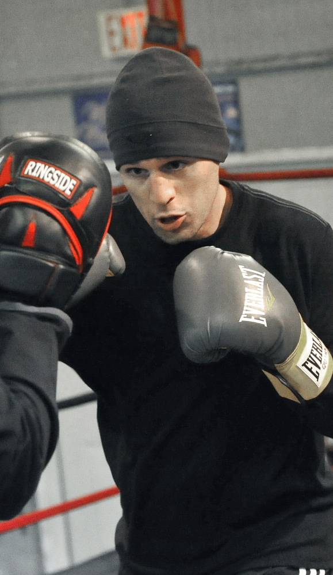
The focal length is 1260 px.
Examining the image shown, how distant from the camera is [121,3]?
8.79 m

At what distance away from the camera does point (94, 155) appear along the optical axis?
1.43m

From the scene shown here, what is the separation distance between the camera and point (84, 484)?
22.5 ft

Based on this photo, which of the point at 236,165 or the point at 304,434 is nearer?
the point at 304,434

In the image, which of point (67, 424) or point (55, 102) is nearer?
point (67, 424)

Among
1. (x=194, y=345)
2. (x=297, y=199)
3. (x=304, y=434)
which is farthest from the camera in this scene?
(x=297, y=199)

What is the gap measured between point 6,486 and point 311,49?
318 inches

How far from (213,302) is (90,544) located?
17.5 feet

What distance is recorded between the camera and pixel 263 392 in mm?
1896

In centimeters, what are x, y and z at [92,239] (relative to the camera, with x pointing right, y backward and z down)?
(-8, -137, -5)

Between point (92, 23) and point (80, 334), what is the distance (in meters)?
7.16

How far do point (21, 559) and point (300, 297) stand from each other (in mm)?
4579

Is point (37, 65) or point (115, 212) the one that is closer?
point (115, 212)

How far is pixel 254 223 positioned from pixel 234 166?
22.0 feet

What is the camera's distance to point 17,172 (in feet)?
4.38

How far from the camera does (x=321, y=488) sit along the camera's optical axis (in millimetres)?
1882

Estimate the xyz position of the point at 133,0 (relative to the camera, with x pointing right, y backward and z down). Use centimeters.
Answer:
(-23, -877, -199)

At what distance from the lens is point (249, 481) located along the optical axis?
6.05ft

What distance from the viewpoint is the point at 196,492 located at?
1850 mm

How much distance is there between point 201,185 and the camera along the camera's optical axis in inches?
71.2

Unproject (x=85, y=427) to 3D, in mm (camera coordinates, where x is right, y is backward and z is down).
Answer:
(-442, -6922, 768)

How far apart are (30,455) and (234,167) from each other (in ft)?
24.7

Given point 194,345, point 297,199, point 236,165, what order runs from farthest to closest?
point 236,165, point 297,199, point 194,345
